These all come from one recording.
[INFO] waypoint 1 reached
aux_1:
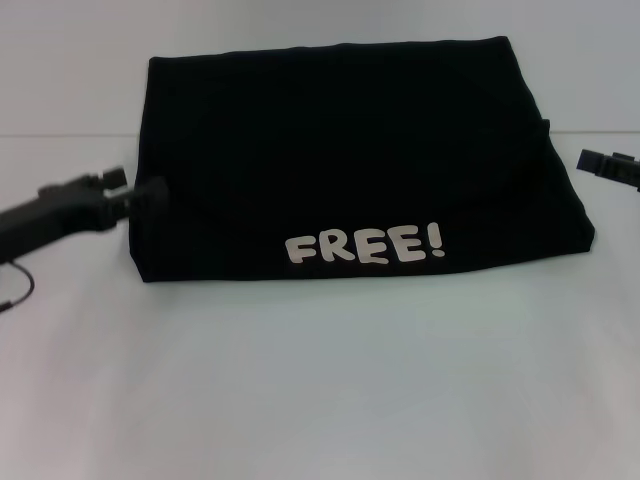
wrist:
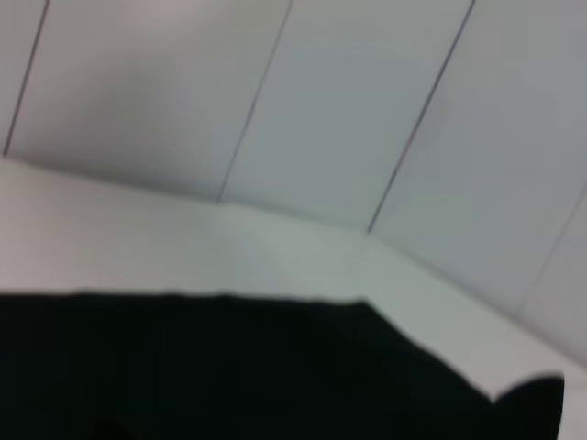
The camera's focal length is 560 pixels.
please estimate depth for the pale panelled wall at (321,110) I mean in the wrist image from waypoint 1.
Its depth is about 1073 mm.
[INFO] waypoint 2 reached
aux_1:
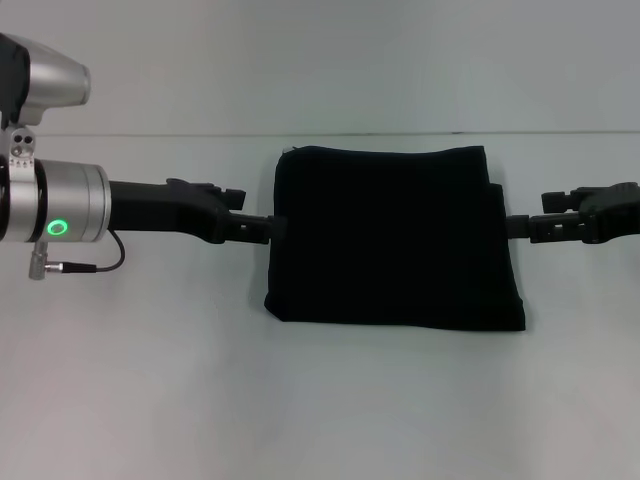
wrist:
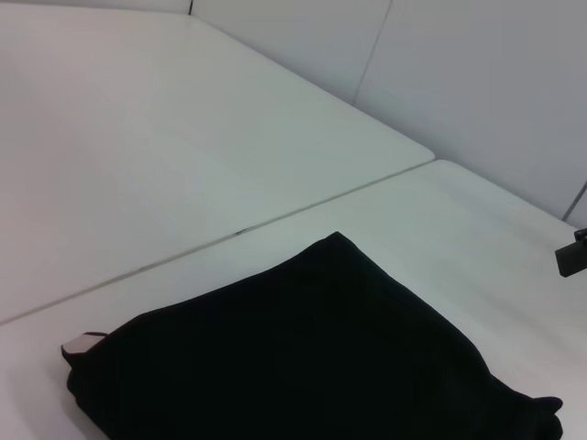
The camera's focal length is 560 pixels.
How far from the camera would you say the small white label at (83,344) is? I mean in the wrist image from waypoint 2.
The camera is 349 mm from the small white label at (83,344).
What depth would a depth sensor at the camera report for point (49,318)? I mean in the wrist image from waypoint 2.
Point (49,318) sits about 360 mm away.
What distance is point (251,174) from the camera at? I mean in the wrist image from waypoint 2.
Roughly 620 mm from the viewpoint.
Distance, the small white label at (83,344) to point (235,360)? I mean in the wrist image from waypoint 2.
roughly 97 mm
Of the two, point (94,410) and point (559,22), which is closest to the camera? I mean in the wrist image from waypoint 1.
Point (94,410) sits closer.
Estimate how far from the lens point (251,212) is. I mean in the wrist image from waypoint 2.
About 551 mm.
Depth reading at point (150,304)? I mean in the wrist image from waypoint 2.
Estimated at 398 mm.
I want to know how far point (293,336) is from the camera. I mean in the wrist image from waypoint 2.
That's 412 mm.
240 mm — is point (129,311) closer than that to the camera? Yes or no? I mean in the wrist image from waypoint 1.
no
